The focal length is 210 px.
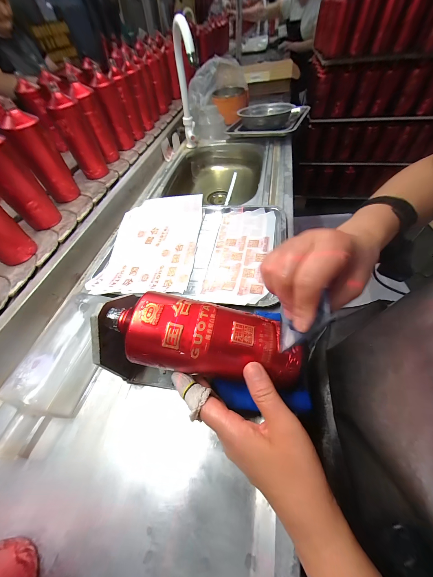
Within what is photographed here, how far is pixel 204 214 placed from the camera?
53.5cm

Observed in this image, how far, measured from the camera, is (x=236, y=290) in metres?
0.384

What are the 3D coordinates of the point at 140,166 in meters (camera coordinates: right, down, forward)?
(-0.239, -0.386, 0.673)

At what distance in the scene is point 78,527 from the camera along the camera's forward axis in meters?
0.234

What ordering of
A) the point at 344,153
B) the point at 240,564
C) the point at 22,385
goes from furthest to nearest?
1. the point at 344,153
2. the point at 22,385
3. the point at 240,564

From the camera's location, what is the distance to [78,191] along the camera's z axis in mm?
606

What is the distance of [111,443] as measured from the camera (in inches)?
10.97

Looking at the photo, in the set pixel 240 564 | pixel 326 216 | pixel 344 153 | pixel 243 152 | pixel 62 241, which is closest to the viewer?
pixel 240 564

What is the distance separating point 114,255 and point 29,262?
178 mm

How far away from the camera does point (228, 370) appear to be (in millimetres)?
222

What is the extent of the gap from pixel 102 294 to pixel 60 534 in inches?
12.01

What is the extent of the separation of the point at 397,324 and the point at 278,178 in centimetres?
52.8

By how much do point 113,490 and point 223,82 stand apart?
1.288 m

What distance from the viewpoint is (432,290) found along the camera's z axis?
0.643 feet

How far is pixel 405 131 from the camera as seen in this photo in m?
1.255

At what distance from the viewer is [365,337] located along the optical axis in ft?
0.764

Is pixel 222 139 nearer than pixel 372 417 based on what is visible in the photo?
No

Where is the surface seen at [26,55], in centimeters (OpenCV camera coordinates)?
(-109.5, -134.7, 122.8)

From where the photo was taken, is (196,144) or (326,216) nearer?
(196,144)

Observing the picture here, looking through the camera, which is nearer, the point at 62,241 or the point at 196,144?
the point at 62,241

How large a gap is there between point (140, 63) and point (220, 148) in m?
0.422

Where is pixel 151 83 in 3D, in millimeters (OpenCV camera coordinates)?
(-266, -840, 871)

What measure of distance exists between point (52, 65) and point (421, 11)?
205.7cm
